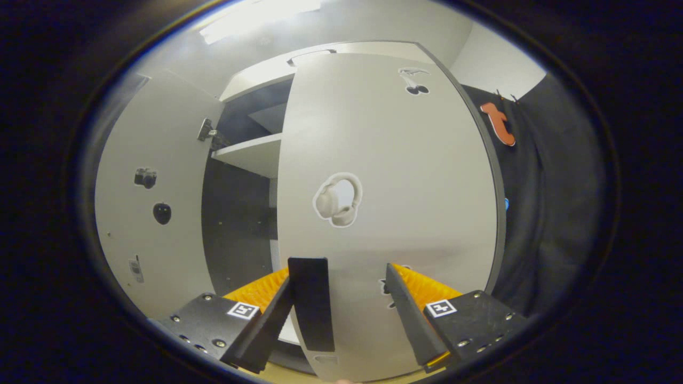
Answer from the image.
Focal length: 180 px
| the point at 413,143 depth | 16.6 centimeters. |
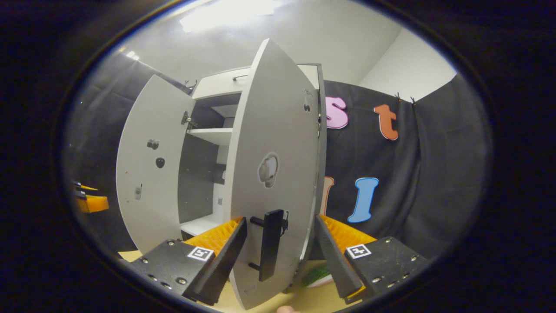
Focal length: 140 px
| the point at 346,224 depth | 64.7 centimeters. |
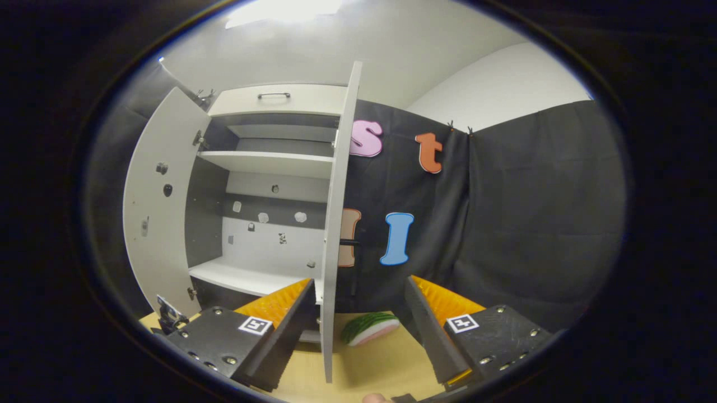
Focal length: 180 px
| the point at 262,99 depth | 41.7 centimeters. |
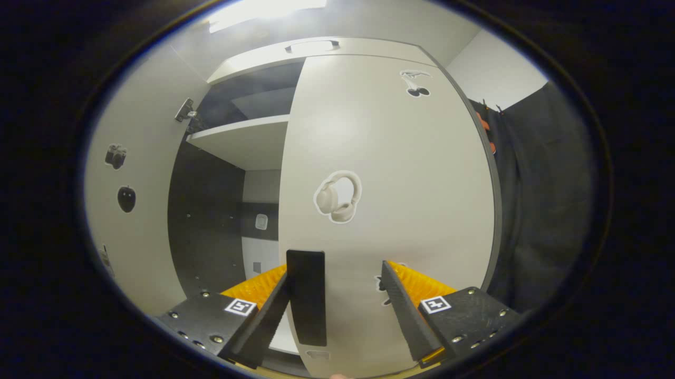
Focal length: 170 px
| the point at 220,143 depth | 26.2 centimeters. |
